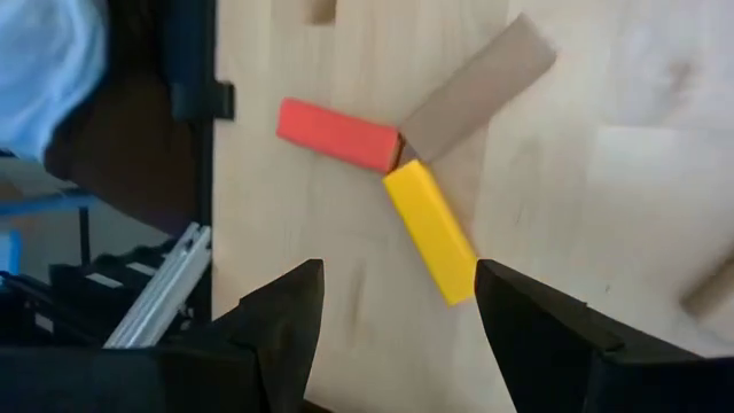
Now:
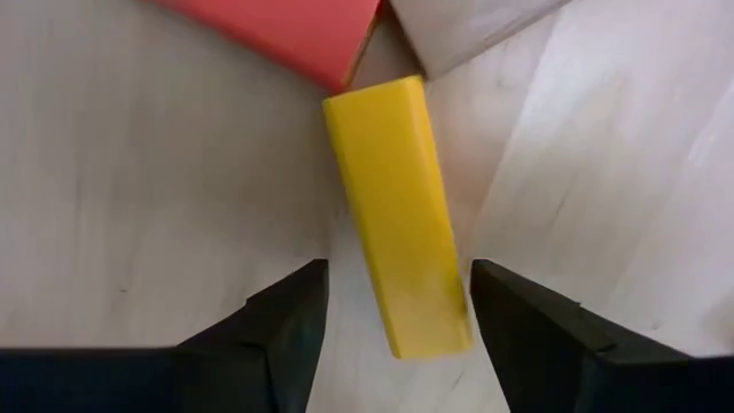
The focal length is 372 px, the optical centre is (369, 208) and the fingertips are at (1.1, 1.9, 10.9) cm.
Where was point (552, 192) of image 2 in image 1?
[512, 208]
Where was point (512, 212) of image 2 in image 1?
[493, 221]
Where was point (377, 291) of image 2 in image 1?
[432, 276]
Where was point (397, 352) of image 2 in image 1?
[446, 300]
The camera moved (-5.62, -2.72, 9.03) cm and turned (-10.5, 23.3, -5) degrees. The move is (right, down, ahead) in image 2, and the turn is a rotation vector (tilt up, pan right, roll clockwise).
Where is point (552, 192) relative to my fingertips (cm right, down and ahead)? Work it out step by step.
Same point in image 1: (512, 208)
Lens distortion: small
Without the rotation = (512, 208) rotated by (10.5, -23.3, 5) degrees = (357, 146)
Shift in x = 357 - 552 = -195 px
Pixels from centre = 357 - 369 = -12 px
Depth = (focal length * move right - pixels from centre * move ahead) / shift = (372 * (-5.62) - (-12) * 9.03) / (-195) = (-2090.64 - (-108.36)) / (-195) = -1982.28 / (-195) = 10.2 cm
Right of the camera = (x - centre x) * depth / focal length = (552 - 369) * 10.2 / 372 = 5.0 cm
Down from the camera = (y - centre y) * depth / focal length = (192 - 208) * 10.2 / 372 = -0.4 cm
From the fingertips = (right, down, depth) - fingertips = (5.0, -0.4, 10.2) - (1.1, 1.9, 10.9) = (3.9, -2.3, -0.7) cm
Between the fingers? no
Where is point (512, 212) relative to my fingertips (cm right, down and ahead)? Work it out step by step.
Same point in image 1: (493, 221)
Lens distortion: small
Without the rotation = (493, 221) rotated by (10.5, -23.3, 5) degrees = (339, 156)
Shift in x = 339 - 512 = -173 px
Pixels from centre = 339 - 369 = -30 px
Depth = (focal length * move right - pixels from centre * move ahead) / shift = (372 * (-5.62) - (-30) * 9.03) / (-173) = (-2090.64 - (-270.9)) / (-173) = -1819.74 / (-173) = 10.5 cm
Right of the camera = (x - centre x) * depth / focal length = (512 - 369) * 10.5 / 372 = 4.0 cm
Down from the camera = (y - centre y) * depth / focal length = (212 - 208) * 10.5 / 372 = 0.1 cm
From the fingertips = (right, down, depth) - fingertips = (4.0, 0.1, 10.5) - (1.1, 1.9, 10.9) = (2.9, -1.8, -0.4) cm
Between the fingers? maybe
